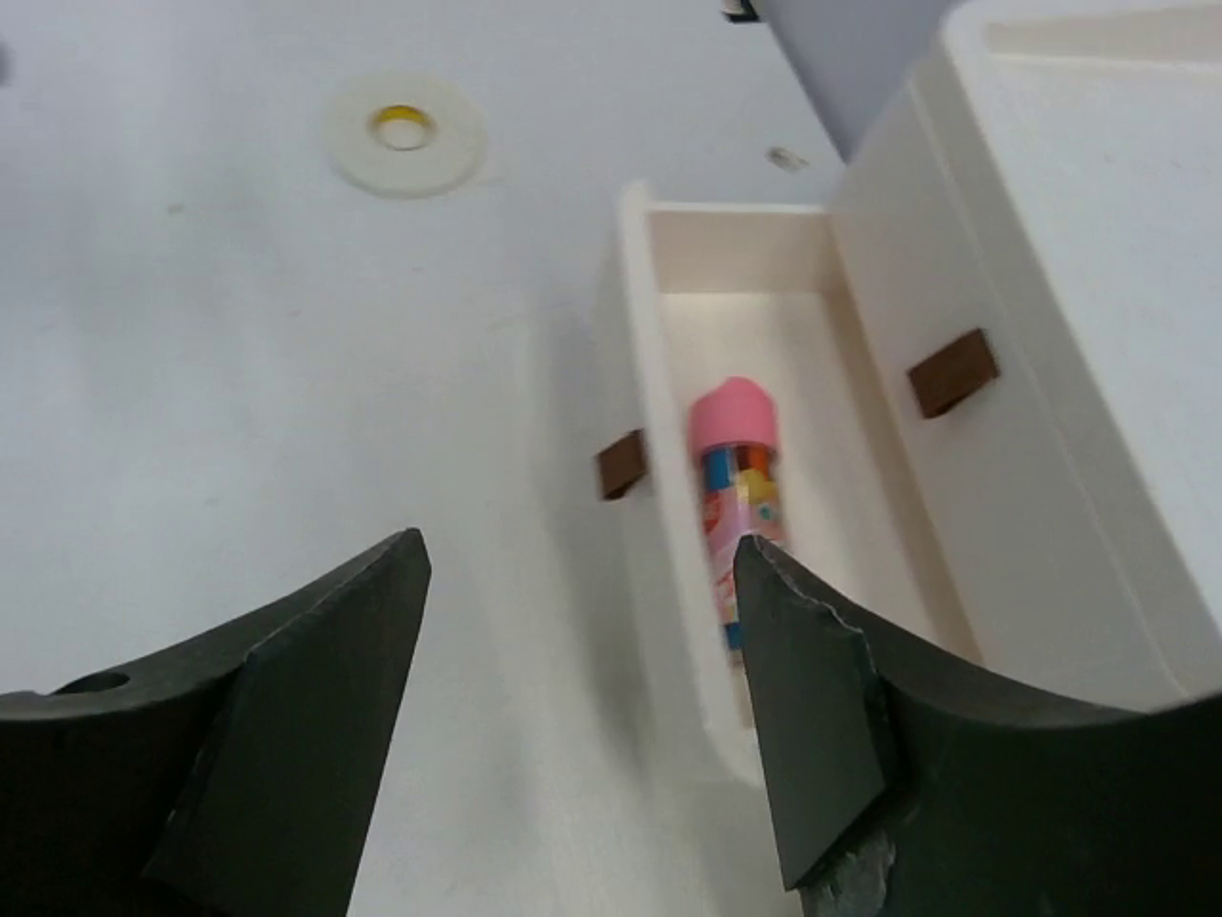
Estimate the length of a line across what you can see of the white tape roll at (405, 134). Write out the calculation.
True span ≈ 11.0 cm
Edge pixels: (325, 135), (485, 135)
Apparent span = 485 - 325 = 160 px
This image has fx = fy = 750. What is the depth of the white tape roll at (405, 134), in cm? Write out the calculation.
Distance from the camera = focal length × true span / apparent span = 750 × 11.0 / 160 = 51.6 cm
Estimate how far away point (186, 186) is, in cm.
47.7
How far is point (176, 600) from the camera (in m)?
0.379
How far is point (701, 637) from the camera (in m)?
0.274
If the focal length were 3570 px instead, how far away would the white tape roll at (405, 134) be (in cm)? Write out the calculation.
Distance from the camera = focal length × true span / apparent span = 3570 × 11.0 / 160 = 245.4 cm
